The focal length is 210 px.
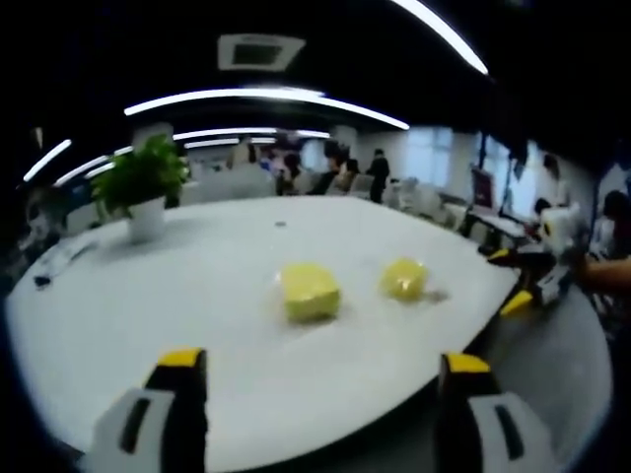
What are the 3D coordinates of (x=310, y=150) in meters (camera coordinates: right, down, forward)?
(-0.399, -3.000, 5.266)

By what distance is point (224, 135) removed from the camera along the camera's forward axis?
4538mm

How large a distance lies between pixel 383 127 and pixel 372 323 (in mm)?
6095

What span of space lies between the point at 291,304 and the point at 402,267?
0.671 ft

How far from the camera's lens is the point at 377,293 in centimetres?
33.7

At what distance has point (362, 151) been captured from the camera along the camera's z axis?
5589 mm

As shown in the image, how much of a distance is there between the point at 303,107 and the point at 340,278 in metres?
5.391

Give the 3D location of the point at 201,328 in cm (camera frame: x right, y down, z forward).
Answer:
(-15.9, 9.3, 22.3)

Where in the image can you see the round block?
[403, 279]

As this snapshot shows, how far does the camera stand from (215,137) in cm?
446.1

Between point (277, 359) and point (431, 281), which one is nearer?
point (277, 359)

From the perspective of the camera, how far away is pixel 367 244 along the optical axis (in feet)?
1.775

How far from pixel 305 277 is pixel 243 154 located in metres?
2.642

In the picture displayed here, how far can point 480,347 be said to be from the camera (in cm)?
21.7

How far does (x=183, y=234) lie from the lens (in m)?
0.529

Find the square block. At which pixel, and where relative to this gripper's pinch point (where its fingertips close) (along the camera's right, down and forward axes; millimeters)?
[310,292], offset (-15, -6, 133)

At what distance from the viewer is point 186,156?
4.286 metres

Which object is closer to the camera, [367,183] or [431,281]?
[431,281]

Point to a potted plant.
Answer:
[143, 187]

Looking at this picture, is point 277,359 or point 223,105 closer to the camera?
point 277,359
